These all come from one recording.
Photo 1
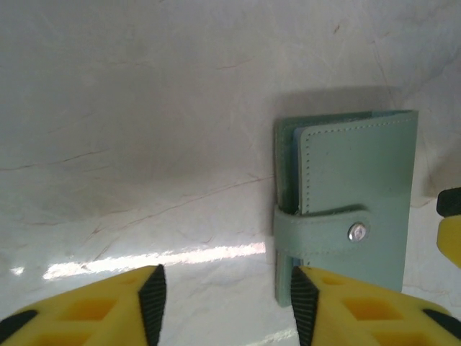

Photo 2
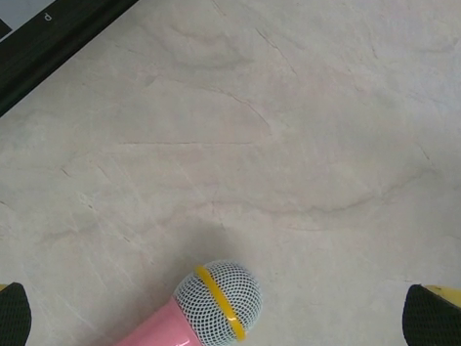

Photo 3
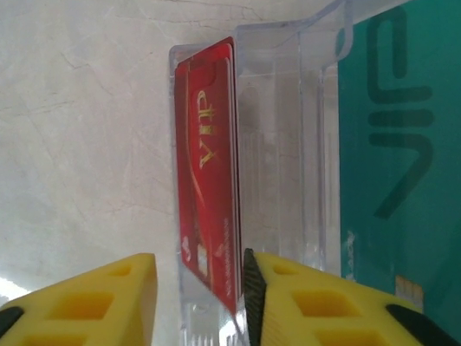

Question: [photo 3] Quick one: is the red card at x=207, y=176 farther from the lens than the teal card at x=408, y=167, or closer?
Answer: Farther.

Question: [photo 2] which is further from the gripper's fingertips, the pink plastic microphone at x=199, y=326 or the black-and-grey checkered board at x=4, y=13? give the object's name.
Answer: The black-and-grey checkered board.

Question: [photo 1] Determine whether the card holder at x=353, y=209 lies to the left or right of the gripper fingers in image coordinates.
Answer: Right.

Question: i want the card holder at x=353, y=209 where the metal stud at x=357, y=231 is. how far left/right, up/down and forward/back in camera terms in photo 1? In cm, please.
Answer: 0.1 centimetres to the right; 1.0 centimetres down; 0.2 centimetres back.

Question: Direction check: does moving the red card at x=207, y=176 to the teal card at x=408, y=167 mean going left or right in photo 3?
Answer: Right.

